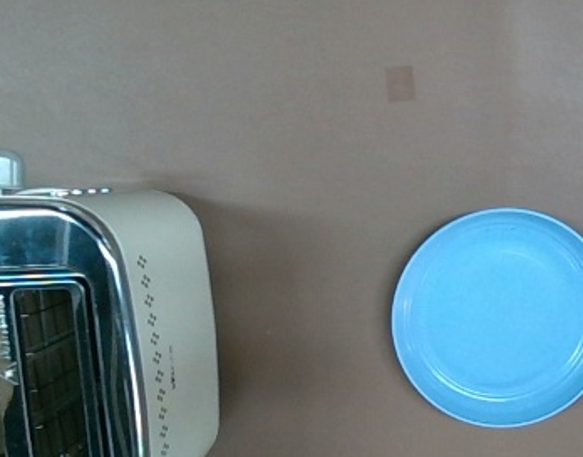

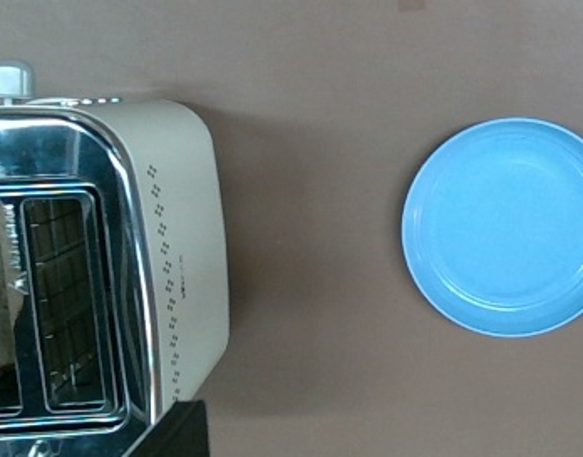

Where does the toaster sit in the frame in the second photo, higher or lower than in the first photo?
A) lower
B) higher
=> B
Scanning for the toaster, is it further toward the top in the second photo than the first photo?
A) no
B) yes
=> B
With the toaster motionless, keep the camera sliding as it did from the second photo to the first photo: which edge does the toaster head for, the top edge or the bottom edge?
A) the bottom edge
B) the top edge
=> A
